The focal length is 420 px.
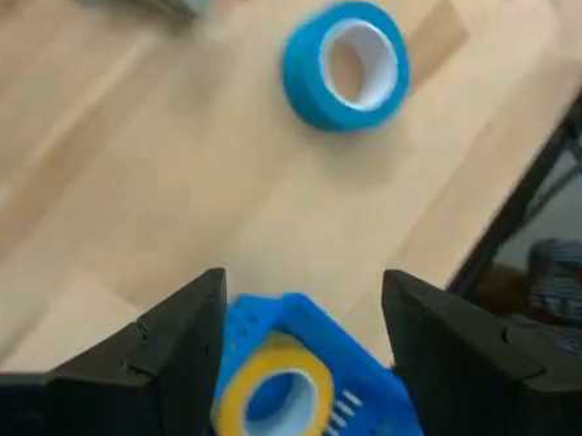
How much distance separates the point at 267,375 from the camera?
0.645 feet

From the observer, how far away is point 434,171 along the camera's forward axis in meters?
0.275

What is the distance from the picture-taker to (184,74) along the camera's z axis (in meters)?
0.197

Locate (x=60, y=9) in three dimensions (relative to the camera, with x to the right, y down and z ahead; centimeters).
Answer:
(-9.7, -8.8, 17.0)

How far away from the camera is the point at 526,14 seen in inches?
11.48

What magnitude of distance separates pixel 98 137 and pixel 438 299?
161mm

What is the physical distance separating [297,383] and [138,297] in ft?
0.301

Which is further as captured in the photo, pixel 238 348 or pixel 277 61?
pixel 277 61

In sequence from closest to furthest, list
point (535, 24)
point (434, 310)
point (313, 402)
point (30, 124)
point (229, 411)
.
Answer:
point (434, 310) → point (30, 124) → point (229, 411) → point (313, 402) → point (535, 24)

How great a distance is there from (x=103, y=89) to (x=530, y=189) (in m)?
0.292

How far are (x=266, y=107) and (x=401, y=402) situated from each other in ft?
0.531

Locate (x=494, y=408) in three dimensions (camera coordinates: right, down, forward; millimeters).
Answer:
(30, 28, 63)

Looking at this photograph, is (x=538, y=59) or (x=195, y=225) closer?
(x=195, y=225)

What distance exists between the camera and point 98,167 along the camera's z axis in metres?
0.186

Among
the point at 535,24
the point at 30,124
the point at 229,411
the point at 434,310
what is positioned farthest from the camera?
the point at 535,24

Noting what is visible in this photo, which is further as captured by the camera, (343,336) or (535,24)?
(535,24)

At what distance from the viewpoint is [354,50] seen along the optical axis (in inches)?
9.22

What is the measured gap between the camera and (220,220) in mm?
216

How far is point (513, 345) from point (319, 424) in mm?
172

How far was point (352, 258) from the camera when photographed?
25.6 cm

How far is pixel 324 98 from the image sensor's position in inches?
8.03

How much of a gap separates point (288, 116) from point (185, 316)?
16.6 centimetres

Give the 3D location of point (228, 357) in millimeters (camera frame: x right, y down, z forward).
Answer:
(-27, 60, 180)
